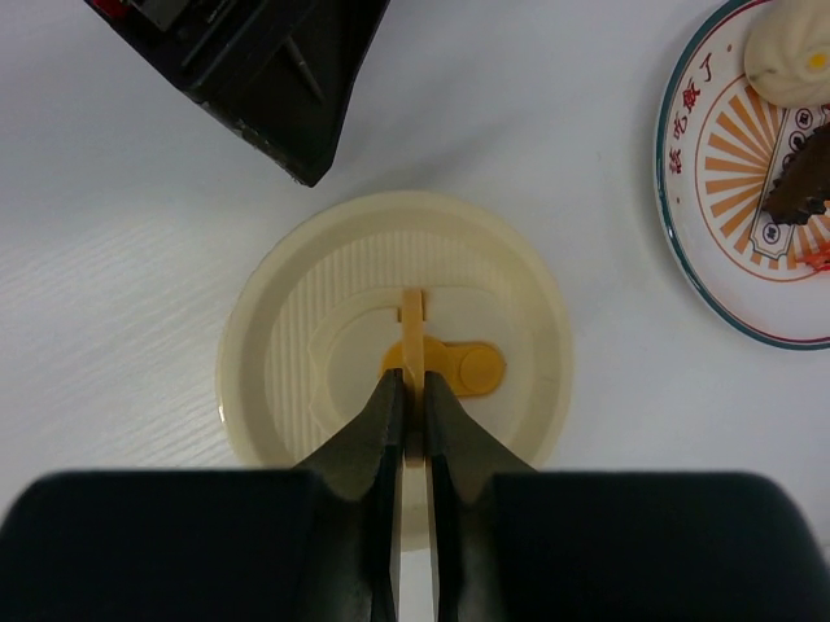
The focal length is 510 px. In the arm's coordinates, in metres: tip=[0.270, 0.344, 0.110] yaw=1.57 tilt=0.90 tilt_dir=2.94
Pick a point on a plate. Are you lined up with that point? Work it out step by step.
Plate: at (313, 327)
Spot straight below the gripper: (369, 358)
Offset right in the picture: about -0.028 m
Offset up in the picture: about 0.016 m
Picture right, in the arm's axes = (cos(yaw), sin(yaw)) = (cos(1.57), sin(1.57)) = (0.001, 1.000)
Picture up, in the arm's axes = (-sin(yaw), cos(yaw)) = (-1.000, 0.001)
Move = offset right * picture right + offset up * picture up = -0.028 * (0.001, 1.000) + 0.016 * (-1.000, 0.001) = (-0.016, -0.028) m
Target = tip + move = (0.270, 0.344) + (-0.016, -0.028) = (0.254, 0.316) m
Distance to move = sqrt((-0.016)^2 + (-0.028)^2) = 0.032 m
Lined up (within 0.02 m)? 0.032 >= 0.02, so no
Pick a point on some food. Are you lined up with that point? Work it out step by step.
Food: at (787, 46)
Spot straight below the gripper: (369, 358)
Offset right in the picture: about 0.207 m
Offset up in the picture: about 0.153 m
Picture right, in the arm's axes = (cos(yaw), sin(yaw)) = (cos(1.57), sin(1.57)) = (0.001, 1.000)
Picture up, in the arm's axes = (-sin(yaw), cos(yaw)) = (-1.000, 0.001)
Move = offset right * picture right + offset up * picture up = 0.207 * (0.001, 1.000) + 0.153 * (-1.000, 0.001) = (-0.153, 0.207) m
Target = tip + move = (0.270, 0.344) + (-0.153, 0.207) = (0.117, 0.551) m
Distance to move = sqrt((-0.153)^2 + 0.207^2) = 0.257 m
Lined up (within 0.02 m)? 0.257 >= 0.02, so no
